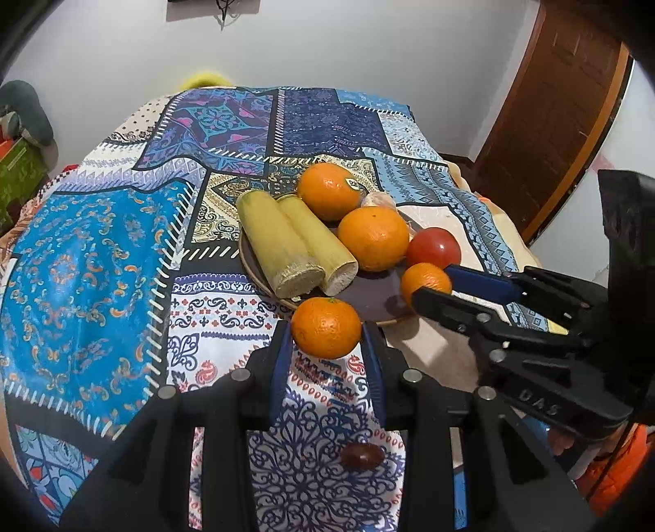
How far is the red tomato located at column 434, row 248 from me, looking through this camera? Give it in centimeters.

about 19.3 centimeters

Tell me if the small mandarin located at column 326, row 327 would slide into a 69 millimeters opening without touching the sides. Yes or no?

yes

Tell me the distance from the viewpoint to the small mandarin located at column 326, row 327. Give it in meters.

about 0.107 meters

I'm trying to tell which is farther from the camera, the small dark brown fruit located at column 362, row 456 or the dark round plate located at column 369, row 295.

the dark round plate

